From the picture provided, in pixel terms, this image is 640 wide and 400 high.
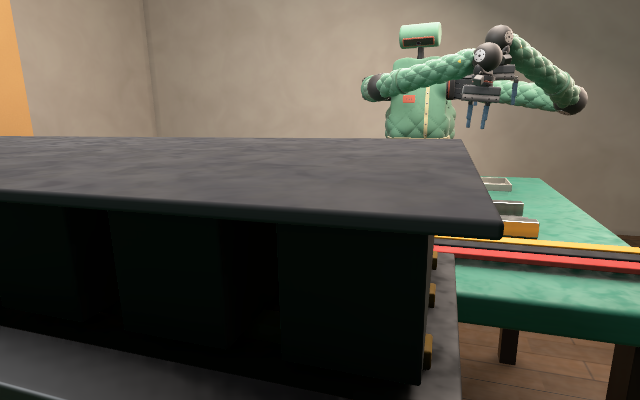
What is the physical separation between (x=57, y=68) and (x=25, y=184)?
368.3 centimetres

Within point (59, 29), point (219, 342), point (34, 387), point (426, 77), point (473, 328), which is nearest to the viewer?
point (34, 387)

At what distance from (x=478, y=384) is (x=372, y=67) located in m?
2.706

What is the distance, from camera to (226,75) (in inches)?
151.78

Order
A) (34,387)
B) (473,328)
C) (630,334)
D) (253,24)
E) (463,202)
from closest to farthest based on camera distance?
(463,202)
(34,387)
(630,334)
(473,328)
(253,24)

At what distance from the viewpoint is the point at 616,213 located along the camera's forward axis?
3102mm

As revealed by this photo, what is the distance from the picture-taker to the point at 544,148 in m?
3.155

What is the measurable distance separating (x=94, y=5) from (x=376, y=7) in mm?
2469

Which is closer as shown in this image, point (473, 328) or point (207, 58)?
point (473, 328)

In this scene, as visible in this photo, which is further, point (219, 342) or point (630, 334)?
point (630, 334)

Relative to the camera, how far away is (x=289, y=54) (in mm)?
3619

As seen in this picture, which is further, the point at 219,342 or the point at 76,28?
the point at 76,28

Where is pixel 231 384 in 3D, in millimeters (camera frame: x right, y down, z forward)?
(-42, 88, 185)

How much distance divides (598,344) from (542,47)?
7.530ft

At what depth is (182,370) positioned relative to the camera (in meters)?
0.196

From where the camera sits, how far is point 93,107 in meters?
3.471

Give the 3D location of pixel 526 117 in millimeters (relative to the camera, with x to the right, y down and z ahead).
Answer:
(1669, -667, 3146)

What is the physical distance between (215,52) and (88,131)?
1.382 m

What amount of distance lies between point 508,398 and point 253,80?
331.2cm

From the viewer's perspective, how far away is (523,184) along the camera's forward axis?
133.5 cm

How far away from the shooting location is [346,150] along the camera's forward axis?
13.49 inches

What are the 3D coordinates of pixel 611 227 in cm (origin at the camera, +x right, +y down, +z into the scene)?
(234.7, 22.1, 313.3)

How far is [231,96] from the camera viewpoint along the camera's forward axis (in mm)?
3888
